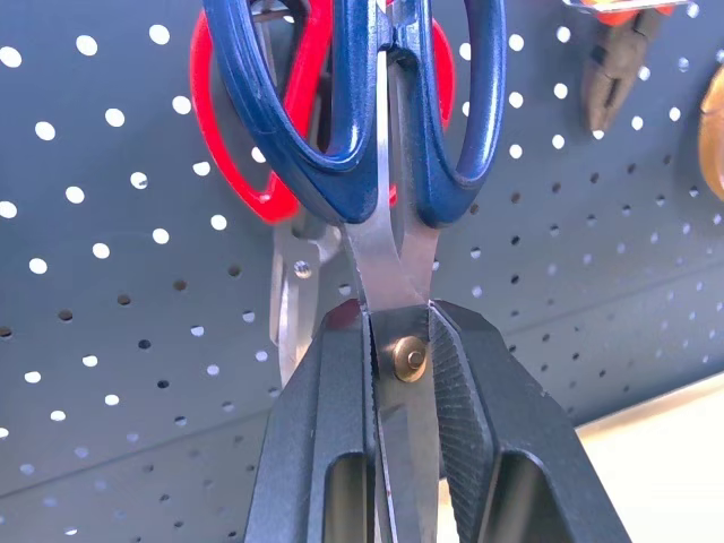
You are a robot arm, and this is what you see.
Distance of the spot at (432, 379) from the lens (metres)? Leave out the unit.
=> 0.105
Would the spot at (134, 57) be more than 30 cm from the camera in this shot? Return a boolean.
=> false
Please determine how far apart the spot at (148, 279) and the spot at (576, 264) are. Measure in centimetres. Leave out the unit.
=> 22.4
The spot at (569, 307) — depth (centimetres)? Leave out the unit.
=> 27.0
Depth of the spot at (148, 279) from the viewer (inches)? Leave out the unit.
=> 7.2
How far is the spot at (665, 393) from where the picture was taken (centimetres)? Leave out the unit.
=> 33.6
